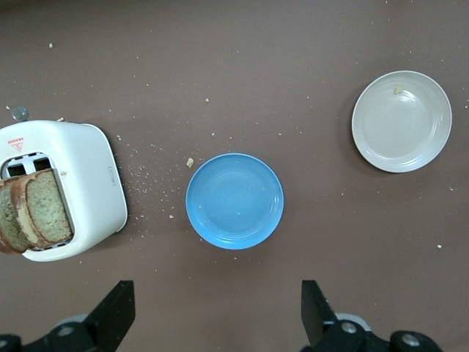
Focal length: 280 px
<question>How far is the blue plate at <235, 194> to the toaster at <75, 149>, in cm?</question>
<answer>Around 30.1 cm.</answer>
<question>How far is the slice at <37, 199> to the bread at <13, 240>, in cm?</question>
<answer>Around 6.6 cm.</answer>
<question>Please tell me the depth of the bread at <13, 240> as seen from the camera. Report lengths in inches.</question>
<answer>Around 15.4 in.</answer>
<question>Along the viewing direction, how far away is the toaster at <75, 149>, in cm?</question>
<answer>Around 45.2 cm.</answer>
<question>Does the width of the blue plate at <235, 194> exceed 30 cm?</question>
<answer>Nope.</answer>
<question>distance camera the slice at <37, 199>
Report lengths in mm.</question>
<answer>Around 389 mm.</answer>
